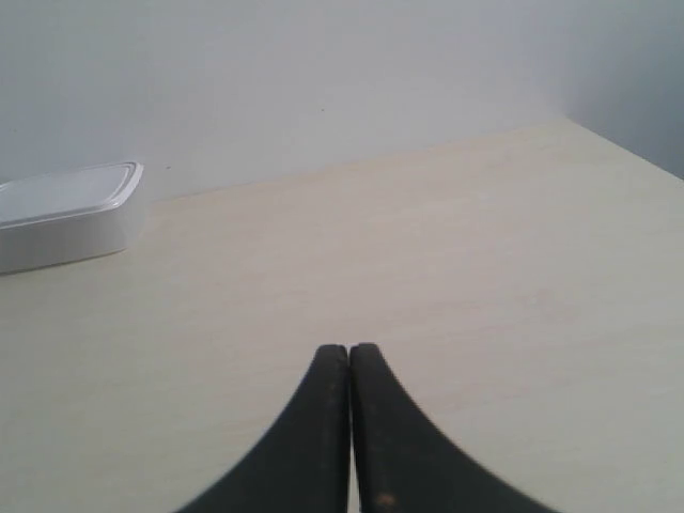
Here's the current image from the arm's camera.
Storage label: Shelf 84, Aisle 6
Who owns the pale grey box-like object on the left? Can't tell from the photo.
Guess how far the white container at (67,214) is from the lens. 578 mm
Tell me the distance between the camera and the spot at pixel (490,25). 654 mm
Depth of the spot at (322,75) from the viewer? 658 mm
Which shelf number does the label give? The label gives shelf 84.
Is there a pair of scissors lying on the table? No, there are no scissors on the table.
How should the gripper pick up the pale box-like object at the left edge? Grip its rim gently and keep it level.
